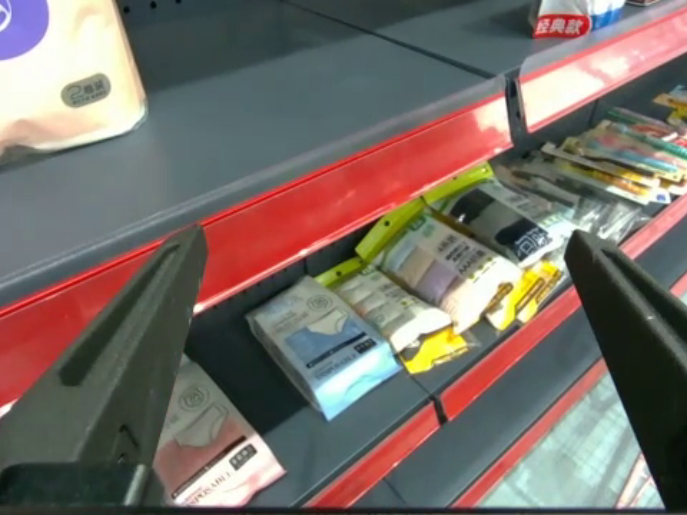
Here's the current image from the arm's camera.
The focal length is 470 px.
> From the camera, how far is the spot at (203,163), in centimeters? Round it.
25 centimeters.
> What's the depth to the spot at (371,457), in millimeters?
556 millimeters.
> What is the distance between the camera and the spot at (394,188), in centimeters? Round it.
29 centimeters.
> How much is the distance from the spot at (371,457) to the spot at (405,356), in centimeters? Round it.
14 centimeters.
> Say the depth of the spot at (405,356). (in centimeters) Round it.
63 centimeters.
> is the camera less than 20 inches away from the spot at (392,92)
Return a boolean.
True
